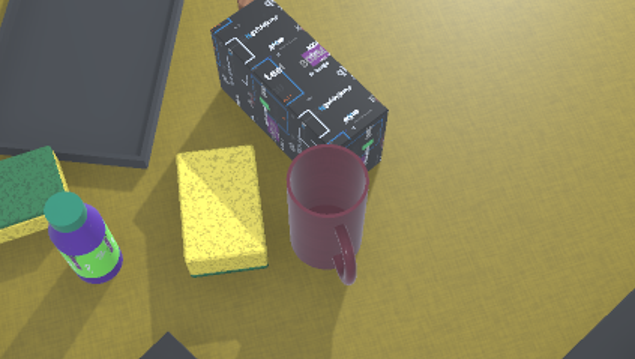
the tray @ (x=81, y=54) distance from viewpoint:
85.5 centimeters
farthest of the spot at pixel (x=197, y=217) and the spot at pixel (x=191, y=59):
The spot at pixel (x=191, y=59)
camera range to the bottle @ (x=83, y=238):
67.1 centimeters
